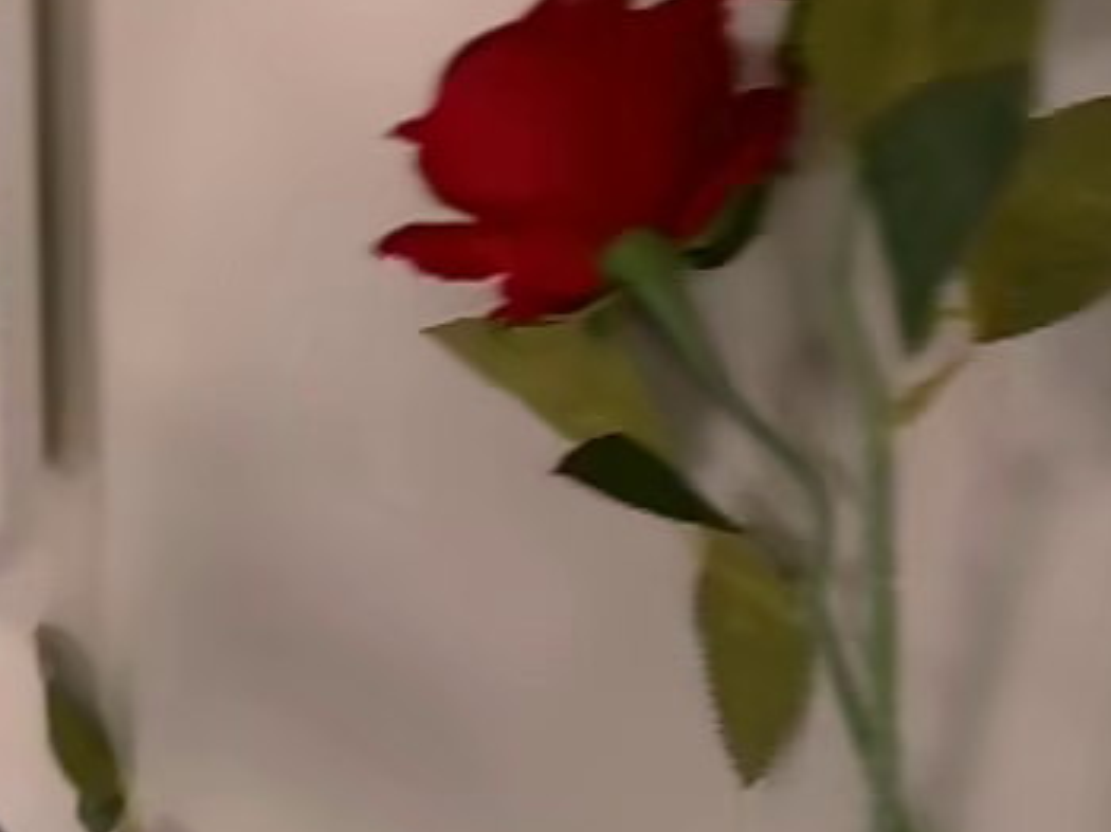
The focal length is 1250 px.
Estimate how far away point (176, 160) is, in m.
0.477
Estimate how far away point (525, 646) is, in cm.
36.5
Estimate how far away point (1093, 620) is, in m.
0.245
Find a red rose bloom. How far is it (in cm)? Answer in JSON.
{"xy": [579, 122], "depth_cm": 24.7}
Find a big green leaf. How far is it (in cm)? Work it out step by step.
Position in the image: (757, 652)
Endpoints: (735, 536), (777, 758)
Size in the image = sqrt((777 - 735)^2 + (758 - 536)^2) = 226 px
Physical size: about 5.6 cm
Distance = focal length * physical size / size in the image = 1250 * 5.6 / 226 = 31.0 cm
